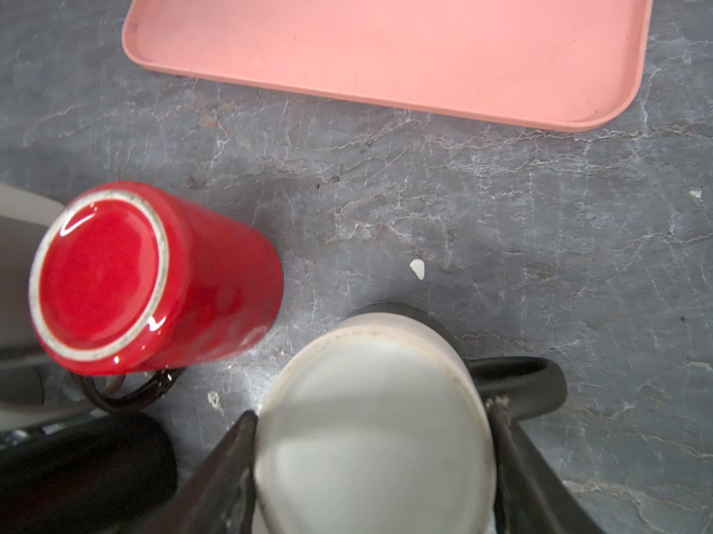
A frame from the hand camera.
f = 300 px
Suppose a check flags an error unless the black mug at (47, 471) sits right of the gripper from the camera's view. Would the check pass?
No
With fake shallow focus locked on the nearest part of the scene, which of the small white chip at (417, 269) or the red mug at (153, 277) would look softer?
The small white chip
Suppose the robot is aiming for the upside-down mug at (375, 439) but is positioned above the black mug at (47, 471) by mistake. To fix this, should it move right or left?
Right
Measuring distance in pixels from the image's bottom edge, which of the small white chip at (417, 269) or the black mug at (47, 471) is closer?
The black mug
Would the centre of the photo get closer to the red mug at (153, 277) if the red mug at (153, 277) were nudged slightly leftward?
No
Which wording, closer to or farther from, turns 'the upside-down mug at (375, 439) is ___ the lens than the red mug at (153, 277)' into an incorrect statement?
Farther from
